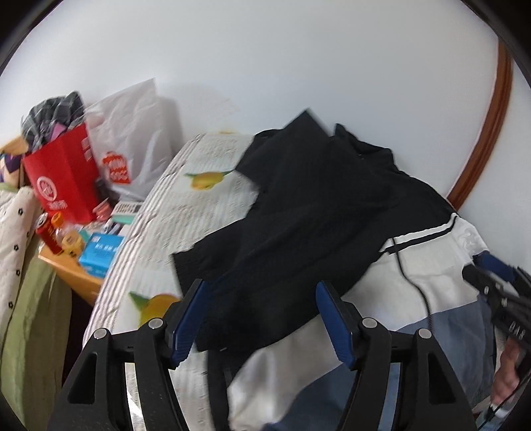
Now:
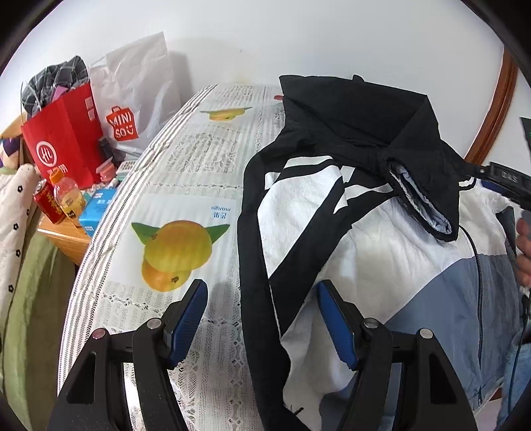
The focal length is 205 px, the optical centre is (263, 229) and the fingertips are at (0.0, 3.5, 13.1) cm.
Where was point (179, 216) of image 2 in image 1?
[165, 289]
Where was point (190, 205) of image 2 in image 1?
[174, 280]
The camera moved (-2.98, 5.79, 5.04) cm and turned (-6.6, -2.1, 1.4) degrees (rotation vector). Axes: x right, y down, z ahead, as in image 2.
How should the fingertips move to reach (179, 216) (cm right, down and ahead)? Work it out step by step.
Same point in image 1: (165, 289)
Lens distortion: too large to triangulate
Depth by eye ≈ 16.5 cm
Right of the camera ≈ -7.2 cm
Down from the camera ≈ -1.1 cm
Offset = (right, down, depth) - fingertips = (-7.2, -1.1, 16.5) - (0.0, 3.5, 13.1) = (-7.2, -4.6, 3.4) cm
Between the fingers? no
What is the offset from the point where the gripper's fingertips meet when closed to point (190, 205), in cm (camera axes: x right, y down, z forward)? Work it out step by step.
Same point in image 1: (174, 280)
Lens distortion: too large to triangulate
Depth by eye ≈ 17.3 cm
Right of the camera ≈ -6.4 cm
Down from the camera ≈ -2.2 cm
Offset = (right, down, depth) - fingertips = (-6.4, -2.2, 17.3) - (0.0, 3.5, 13.1) = (-6.4, -5.7, 4.2) cm
Between the fingers? no
